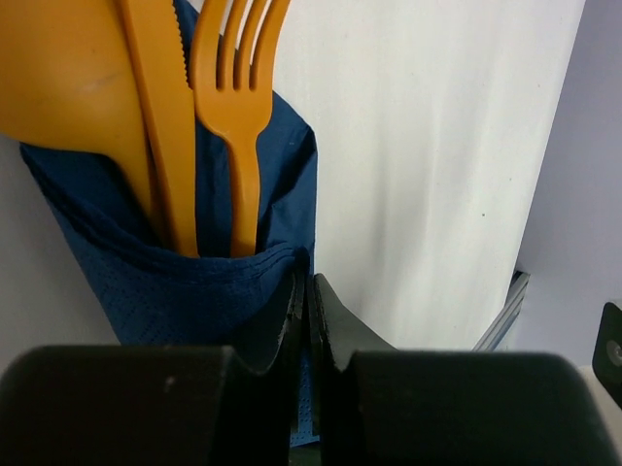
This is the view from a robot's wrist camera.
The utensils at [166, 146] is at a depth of 3.5 inches.
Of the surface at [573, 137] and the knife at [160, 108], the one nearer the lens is the knife at [160, 108].
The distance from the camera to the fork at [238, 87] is 3.9 inches.
